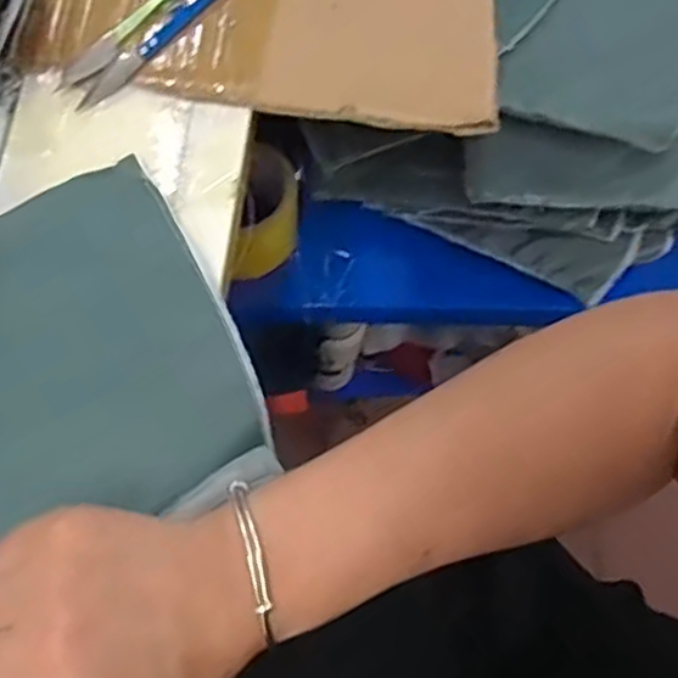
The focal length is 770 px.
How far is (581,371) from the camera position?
308mm

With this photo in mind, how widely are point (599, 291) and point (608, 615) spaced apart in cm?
24.6

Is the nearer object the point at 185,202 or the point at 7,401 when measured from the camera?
the point at 7,401

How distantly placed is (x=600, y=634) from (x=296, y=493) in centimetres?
29.0

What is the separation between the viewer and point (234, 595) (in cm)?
26.3

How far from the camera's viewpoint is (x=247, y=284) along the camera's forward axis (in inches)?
24.00

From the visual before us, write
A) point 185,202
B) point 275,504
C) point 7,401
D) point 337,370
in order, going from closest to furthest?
1. point 275,504
2. point 7,401
3. point 185,202
4. point 337,370

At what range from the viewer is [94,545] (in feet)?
0.80

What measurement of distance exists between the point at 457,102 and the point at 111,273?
7.96 inches

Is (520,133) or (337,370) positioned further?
(337,370)

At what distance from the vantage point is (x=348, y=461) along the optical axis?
0.976 ft

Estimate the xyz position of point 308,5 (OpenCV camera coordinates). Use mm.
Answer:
(-18, -176, 424)

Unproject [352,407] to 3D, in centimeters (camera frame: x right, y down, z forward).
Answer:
(1.6, 9.7, 108.8)

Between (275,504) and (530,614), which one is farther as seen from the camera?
(530,614)

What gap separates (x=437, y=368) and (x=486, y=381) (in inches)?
27.12

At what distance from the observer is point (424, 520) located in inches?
11.53

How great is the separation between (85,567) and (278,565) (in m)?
0.07

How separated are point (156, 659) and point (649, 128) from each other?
46.4 cm

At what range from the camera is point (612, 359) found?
305 mm

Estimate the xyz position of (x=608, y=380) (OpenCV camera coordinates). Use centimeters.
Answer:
(9.9, 1.6, 30.3)

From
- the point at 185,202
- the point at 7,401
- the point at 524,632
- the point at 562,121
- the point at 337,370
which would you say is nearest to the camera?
the point at 7,401

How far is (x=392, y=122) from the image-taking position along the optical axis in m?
0.41

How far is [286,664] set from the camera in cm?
49.5
